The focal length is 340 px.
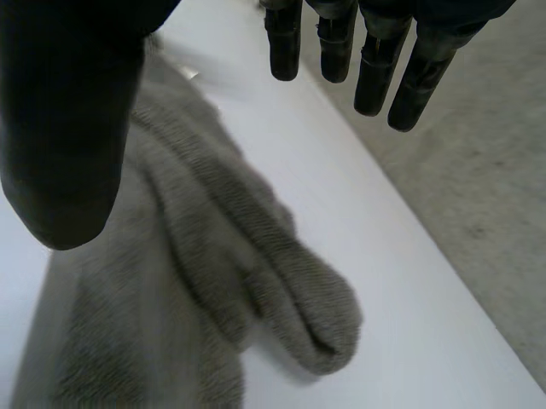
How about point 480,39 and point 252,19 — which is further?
point 252,19

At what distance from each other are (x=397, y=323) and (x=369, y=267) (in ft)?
0.26

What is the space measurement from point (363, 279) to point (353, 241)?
0.06 m

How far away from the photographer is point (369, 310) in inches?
16.36

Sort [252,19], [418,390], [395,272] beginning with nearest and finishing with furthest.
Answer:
1. [418,390]
2. [395,272]
3. [252,19]

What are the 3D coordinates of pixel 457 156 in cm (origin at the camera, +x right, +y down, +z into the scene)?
(34.1, -8.3, 60.7)

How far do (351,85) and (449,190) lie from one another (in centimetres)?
30.9

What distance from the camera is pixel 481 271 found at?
1.928 feet

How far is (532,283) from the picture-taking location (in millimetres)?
540

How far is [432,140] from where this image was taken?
25.04 inches

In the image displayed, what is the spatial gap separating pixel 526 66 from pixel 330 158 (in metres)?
0.34

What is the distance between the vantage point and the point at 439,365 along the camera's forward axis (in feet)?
1.42

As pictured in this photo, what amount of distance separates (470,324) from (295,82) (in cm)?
55.3

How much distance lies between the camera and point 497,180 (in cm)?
56.6

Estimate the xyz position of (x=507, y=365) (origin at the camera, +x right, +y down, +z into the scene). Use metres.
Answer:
(0.369, 0.256, 0.518)

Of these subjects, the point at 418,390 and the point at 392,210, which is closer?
the point at 418,390

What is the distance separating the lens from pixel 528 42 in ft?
1.74

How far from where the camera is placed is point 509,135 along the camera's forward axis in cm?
55.2

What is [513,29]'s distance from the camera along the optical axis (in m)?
0.54

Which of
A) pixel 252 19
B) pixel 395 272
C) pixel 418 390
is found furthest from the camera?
pixel 252 19

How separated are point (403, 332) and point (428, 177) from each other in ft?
1.09

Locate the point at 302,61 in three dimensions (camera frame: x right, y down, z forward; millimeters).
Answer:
(80, -347, 829)
